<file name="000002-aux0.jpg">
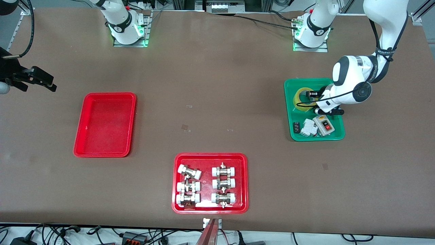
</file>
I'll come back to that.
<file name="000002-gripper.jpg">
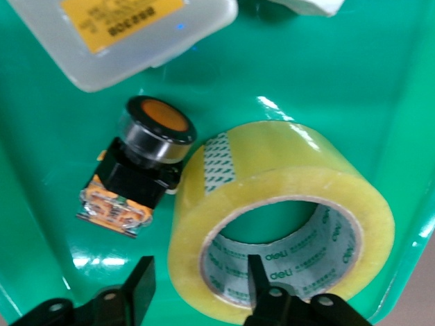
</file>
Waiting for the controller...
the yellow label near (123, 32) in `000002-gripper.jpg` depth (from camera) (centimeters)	7.5
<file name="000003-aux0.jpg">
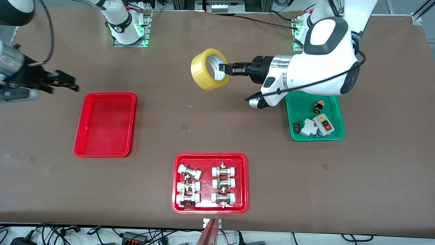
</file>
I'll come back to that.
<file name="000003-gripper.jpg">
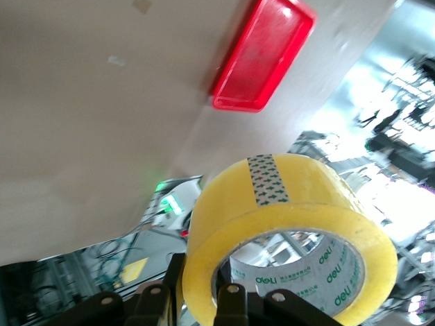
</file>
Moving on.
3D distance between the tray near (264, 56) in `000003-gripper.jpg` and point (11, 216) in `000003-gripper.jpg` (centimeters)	76.7
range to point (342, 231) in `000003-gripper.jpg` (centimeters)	11.7
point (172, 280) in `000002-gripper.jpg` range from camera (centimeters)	13.2
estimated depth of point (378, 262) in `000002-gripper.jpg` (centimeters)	13.9
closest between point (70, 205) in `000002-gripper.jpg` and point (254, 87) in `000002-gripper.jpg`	point (254, 87) in `000002-gripper.jpg`
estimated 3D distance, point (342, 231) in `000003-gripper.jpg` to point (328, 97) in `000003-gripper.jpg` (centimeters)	135.4
